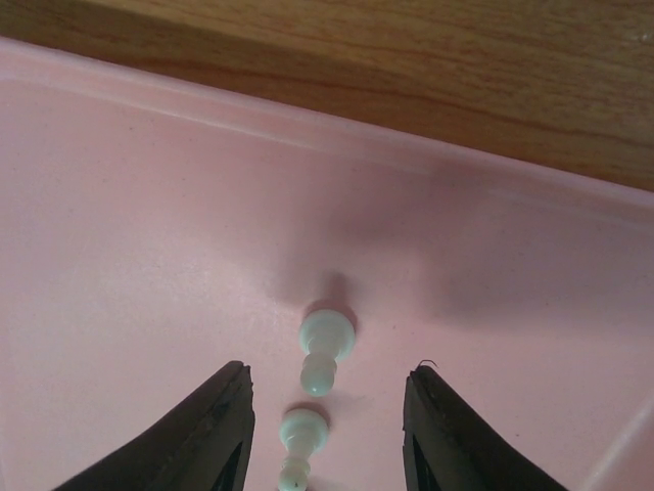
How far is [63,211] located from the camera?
0.111 m

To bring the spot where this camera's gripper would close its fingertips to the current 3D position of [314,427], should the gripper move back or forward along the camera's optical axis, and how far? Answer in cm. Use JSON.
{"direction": "forward", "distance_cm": 3.0}

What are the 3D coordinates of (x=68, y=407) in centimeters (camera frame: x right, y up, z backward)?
(-9.2, -5.8, -14.1)

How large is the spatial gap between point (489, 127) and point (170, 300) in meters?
0.098

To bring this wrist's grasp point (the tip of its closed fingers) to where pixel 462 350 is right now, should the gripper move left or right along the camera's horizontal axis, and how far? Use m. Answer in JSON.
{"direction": "right", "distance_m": 0.037}

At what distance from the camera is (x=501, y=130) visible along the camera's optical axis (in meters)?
0.091

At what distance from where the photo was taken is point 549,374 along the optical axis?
111mm

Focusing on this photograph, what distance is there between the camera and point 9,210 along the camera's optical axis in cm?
11.3

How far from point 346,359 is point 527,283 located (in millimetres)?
54

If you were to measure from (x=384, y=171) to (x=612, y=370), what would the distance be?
84 mm

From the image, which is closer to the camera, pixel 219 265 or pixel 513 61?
pixel 513 61

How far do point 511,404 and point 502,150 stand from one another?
0.243 feet

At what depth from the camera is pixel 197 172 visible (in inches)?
4.03

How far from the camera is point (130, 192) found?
10.7cm

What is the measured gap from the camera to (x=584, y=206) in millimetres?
93

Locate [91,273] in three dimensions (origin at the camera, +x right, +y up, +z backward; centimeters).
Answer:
(-7.0, -0.9, -11.8)

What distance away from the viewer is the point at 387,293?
0.108m

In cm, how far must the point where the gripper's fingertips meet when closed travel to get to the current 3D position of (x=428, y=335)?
3.3

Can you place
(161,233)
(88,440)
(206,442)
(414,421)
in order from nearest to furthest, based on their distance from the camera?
1. (206,442)
2. (414,421)
3. (161,233)
4. (88,440)

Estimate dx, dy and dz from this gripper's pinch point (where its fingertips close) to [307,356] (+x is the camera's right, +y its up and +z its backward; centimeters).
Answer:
(-0.7, 0.3, -1.5)

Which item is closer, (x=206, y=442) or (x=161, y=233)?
(x=206, y=442)

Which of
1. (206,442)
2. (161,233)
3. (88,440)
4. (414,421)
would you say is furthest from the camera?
(88,440)

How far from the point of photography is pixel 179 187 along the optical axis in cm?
10.5

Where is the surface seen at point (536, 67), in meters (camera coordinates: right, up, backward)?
(0.045, 0.038, -0.086)

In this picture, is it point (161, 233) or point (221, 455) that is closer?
point (221, 455)

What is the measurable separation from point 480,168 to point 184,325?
3.70 inches

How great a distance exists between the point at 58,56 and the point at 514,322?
0.424 feet
